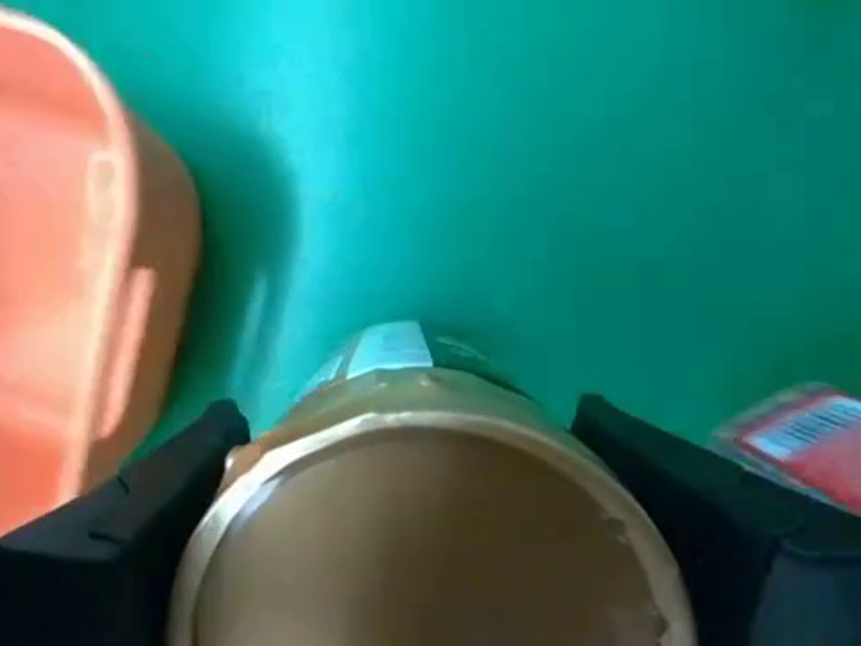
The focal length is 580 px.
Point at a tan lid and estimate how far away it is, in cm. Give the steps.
Position in the image: (420, 539)
Edges: (223, 536), (626, 536)
Apparent size = 626 - 223 = 403 px
Real size ≈ 4.3 cm
Distance from the camera = focal length * real size / apparent size = 580 * 4.3 / 403 = 6.2 cm
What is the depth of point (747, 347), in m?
0.19
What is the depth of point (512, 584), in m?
0.06
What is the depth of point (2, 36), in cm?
14.1
